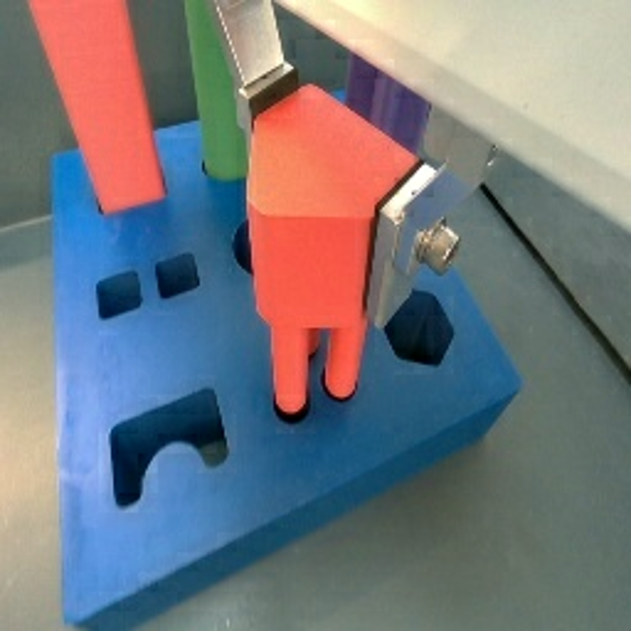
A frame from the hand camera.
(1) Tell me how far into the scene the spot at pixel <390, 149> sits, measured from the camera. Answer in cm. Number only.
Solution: 12.3
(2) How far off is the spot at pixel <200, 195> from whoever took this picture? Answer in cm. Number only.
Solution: 25.7
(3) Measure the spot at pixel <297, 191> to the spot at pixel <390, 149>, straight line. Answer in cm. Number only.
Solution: 3.4
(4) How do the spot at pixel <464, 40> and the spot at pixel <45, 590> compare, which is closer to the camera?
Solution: spot at pixel <464, 40>
